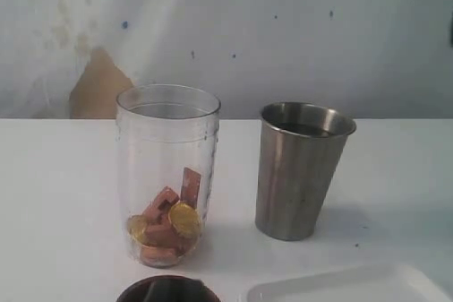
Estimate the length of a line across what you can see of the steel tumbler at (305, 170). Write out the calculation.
True size ≈ 14.2 cm
Opposite edges: (302, 239), (308, 103)
Size in pixels = √((308 − 302)² + (239 − 103)²) = 136 px
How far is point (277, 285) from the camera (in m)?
0.378
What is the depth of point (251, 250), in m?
0.441
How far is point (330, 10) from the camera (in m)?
0.723
